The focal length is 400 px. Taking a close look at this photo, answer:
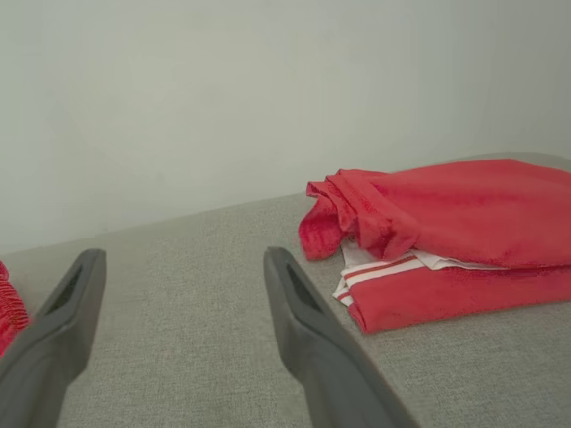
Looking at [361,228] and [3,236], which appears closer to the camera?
[361,228]

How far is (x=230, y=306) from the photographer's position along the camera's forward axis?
273 millimetres

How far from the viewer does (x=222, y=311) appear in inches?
10.58

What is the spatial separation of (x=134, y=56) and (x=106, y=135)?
0.356 ft

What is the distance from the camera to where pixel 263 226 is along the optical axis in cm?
37.0

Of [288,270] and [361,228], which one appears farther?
[361,228]

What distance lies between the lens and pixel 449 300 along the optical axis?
24.4cm

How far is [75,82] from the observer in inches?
19.10

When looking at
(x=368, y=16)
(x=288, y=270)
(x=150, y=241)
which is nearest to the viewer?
(x=288, y=270)

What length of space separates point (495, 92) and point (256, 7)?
1.018ft

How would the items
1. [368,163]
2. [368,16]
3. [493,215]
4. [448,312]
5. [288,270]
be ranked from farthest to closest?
1. [368,163]
2. [368,16]
3. [493,215]
4. [448,312]
5. [288,270]

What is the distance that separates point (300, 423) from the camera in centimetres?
19.4

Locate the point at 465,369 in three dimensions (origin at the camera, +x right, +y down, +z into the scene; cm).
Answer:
(9.1, 8.0, 21.8)

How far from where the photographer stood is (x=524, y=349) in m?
0.23

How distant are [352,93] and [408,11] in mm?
102

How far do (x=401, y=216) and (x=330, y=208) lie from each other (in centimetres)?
4.9

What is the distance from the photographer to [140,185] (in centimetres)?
55.4

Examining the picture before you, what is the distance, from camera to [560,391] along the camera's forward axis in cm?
20.4

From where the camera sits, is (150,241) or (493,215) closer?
(493,215)

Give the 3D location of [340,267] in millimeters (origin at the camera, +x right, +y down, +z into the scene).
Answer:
(38, 39, 297)

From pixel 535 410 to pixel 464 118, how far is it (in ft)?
1.44

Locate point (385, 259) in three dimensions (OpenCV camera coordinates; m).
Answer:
(0.061, 0.029, 0.266)

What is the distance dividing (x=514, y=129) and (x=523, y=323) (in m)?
0.41
